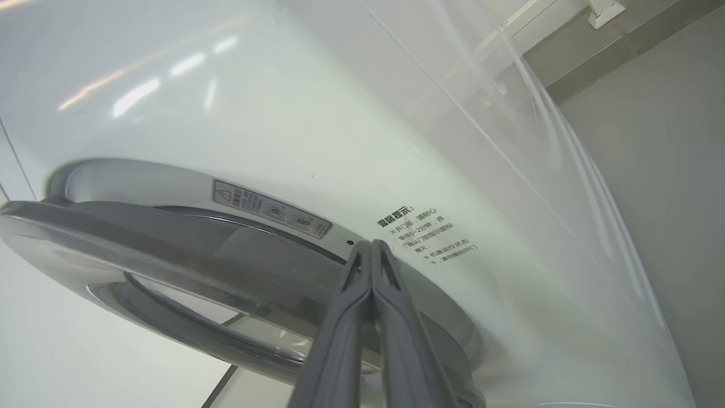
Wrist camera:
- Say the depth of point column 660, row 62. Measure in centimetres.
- 55.0 centimetres
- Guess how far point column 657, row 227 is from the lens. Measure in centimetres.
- 41.8 centimetres
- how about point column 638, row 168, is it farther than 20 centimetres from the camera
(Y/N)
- Y
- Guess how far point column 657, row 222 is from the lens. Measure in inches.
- 16.6 inches
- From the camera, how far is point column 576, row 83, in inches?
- 26.4 inches
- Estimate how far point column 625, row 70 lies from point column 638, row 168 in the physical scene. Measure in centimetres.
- 28.2 centimetres
